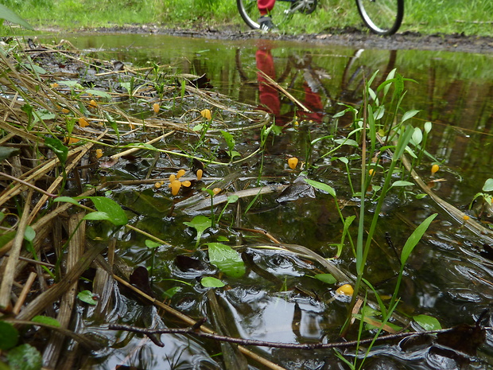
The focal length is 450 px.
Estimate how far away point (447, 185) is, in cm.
40.2
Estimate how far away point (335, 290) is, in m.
0.287
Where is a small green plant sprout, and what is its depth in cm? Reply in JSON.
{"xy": [484, 200], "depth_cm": 36.1}
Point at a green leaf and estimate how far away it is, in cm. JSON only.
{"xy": [415, 238], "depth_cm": 26.1}
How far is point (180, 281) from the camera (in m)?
0.283
